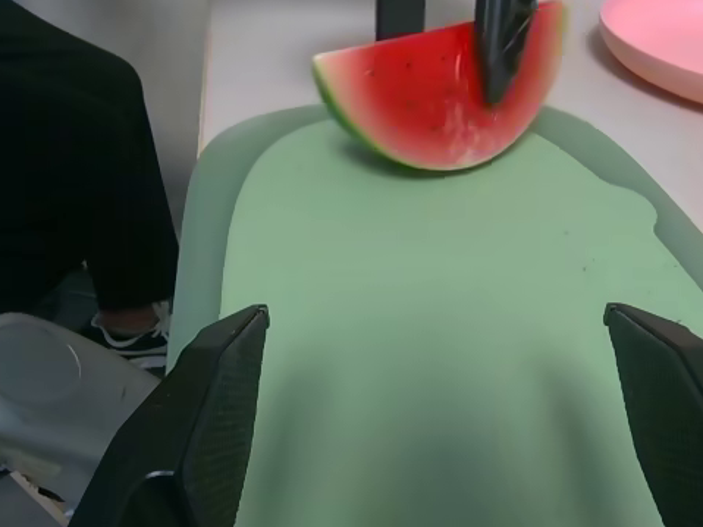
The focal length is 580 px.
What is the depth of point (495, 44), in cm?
25.2
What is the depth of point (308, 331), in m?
0.195
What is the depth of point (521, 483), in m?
0.162
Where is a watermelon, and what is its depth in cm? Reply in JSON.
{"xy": [405, 93], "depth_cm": 24.4}
